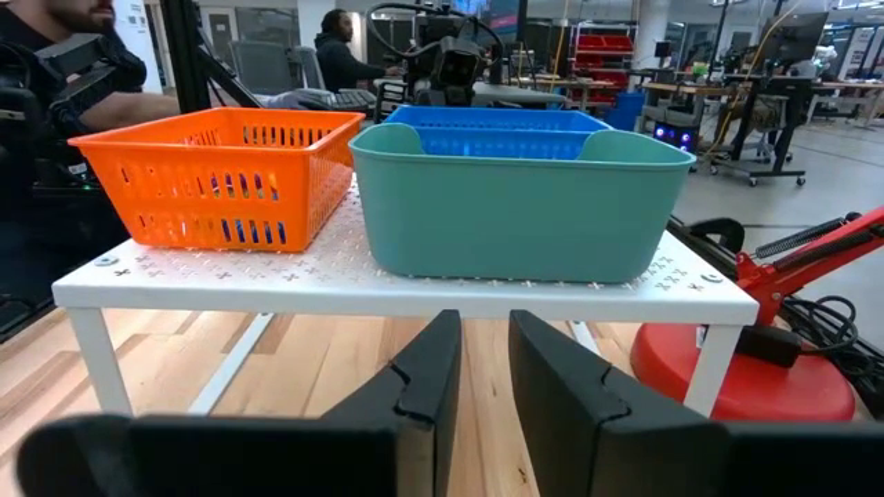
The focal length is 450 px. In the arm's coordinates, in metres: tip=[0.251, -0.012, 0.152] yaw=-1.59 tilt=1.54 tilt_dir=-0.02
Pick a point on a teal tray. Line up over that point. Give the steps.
Teal tray: at (502, 218)
Spot straight below the gripper: below the picture
Error right in the picture ≈ 0.015 m
Error up in the picture ≈ 0.091 m
Picture right, in the arm's axes = (cos(yaw), sin(yaw)) = (cos(-1.59), sin(-1.59)) = (-0.019, -1.000)
Picture up, in the arm's axes = (-sin(yaw), cos(yaw)) = (1.000, -0.019)
Move = error right · picture right + error up · picture up = 0.015 · (-0.019, -1.000) + 0.091 · (1.000, -0.019) = (0.091, -0.017) m
Target = tip + move = (0.251, -0.012) + (0.091, -0.017) = (0.342, -0.029) m
Distance to move = √(0.091² + (-0.017)²) = 0.093 m
Lined up already (within 0.02 m)? 0.093 ≥ 0.02, so no
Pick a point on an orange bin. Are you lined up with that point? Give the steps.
Orange bin: at (225, 178)
Spot straight below the gripper: below the picture
Error right in the picture ≈ -0.113 m
Error up in the picture ≈ 0.116 m
Picture right, in the arm's axes = (cos(yaw), sin(yaw)) = (cos(-1.59), sin(-1.59)) = (-0.019, -1.000)
Picture up, in the arm's axes = (-sin(yaw), cos(yaw)) = (1.000, -0.019)
Move = error right · picture right + error up · picture up = -0.113 · (-0.019, -1.000) + 0.116 · (1.000, -0.019) = (0.118, 0.111) m
Target = tip + move = (0.251, -0.012) + (0.118, 0.111) = (0.369, 0.099) m
Distance to move = √(0.118² + 0.111²) = 0.162 m
Lined up (within 0.02 m)? 0.162 ≥ 0.02, so no
